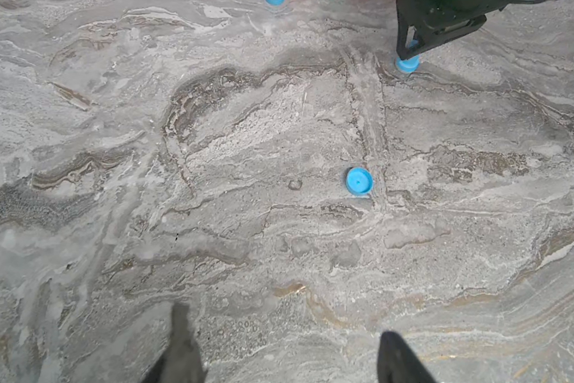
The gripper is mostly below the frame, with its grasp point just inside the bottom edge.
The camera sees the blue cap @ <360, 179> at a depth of 38 cm.
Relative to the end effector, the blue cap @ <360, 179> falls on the right.
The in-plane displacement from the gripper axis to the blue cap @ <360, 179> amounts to 7 cm to the right and 12 cm down.
